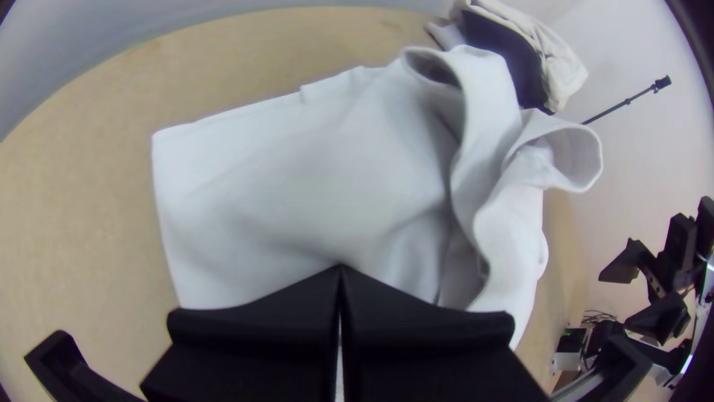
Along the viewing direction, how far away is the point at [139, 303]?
About 4.8 in.
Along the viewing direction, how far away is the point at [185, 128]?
About 5.9 in.
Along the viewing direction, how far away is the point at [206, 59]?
About 7.0 in.
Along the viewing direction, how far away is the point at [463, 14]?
About 11.1 in.
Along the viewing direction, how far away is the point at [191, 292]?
About 5.2 in.
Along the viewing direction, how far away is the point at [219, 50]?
About 7.3 in.
